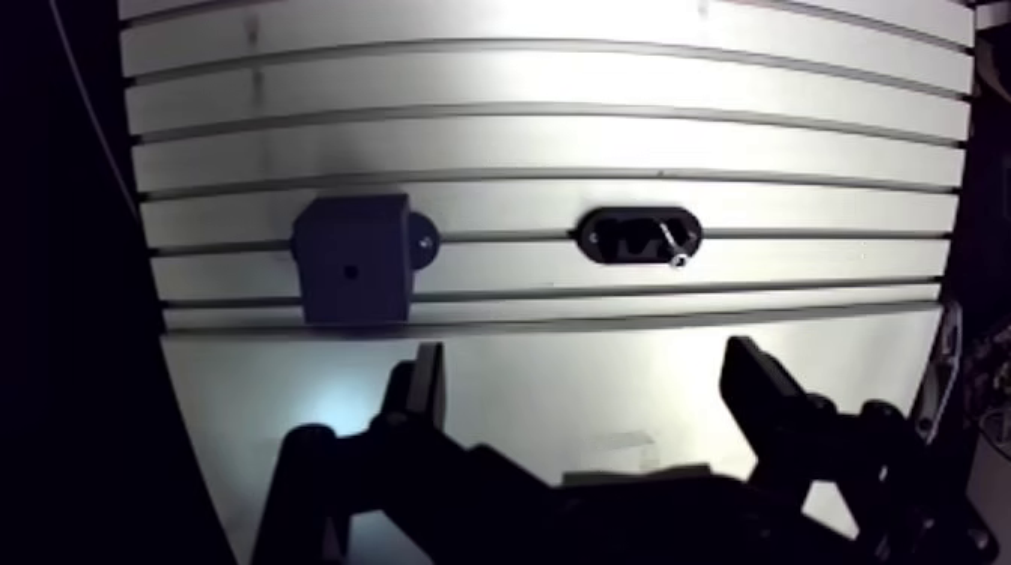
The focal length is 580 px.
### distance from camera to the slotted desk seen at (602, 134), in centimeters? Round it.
The camera is 43 cm from the slotted desk seen at (602, 134).

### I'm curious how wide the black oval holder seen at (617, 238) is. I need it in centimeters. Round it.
Roughly 5 cm.

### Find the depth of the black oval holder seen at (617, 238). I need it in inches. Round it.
I'd estimate 17 in.

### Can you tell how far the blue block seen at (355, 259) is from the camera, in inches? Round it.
Around 15 in.

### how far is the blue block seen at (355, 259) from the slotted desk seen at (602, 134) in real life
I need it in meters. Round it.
Looks like 0.21 m.

